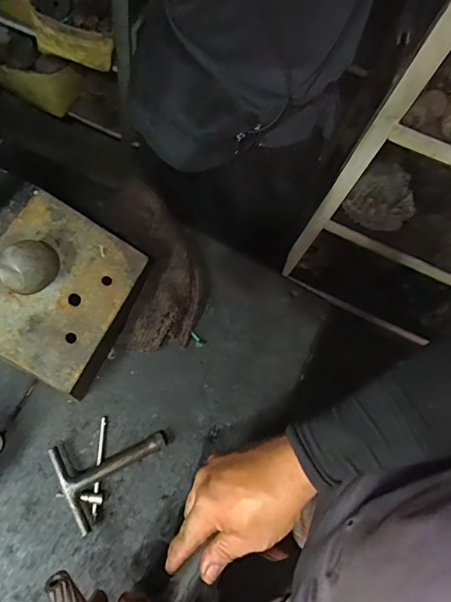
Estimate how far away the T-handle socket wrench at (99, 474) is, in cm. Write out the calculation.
Opposite edges: (58, 479), (166, 444)
Real size across the view: about 13.0 cm
Size in pixels = sqrt((166 - 58)^2 + (479 - 444)^2) = 114 px
Focal length: about 450 px
Depth = focal length * real size / size in pixels = 450 * 13.0 / 114 = 51.3 cm
